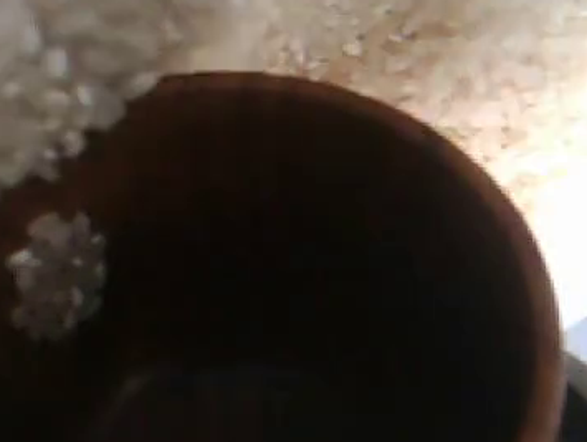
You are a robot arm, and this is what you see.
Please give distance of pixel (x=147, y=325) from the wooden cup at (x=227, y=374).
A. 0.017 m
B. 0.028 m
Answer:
A
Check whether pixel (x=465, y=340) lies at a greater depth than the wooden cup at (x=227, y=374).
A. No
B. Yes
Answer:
A
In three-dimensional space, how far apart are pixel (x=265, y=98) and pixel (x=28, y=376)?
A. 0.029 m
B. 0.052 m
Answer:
B
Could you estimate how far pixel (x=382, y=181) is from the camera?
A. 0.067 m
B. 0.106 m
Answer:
B
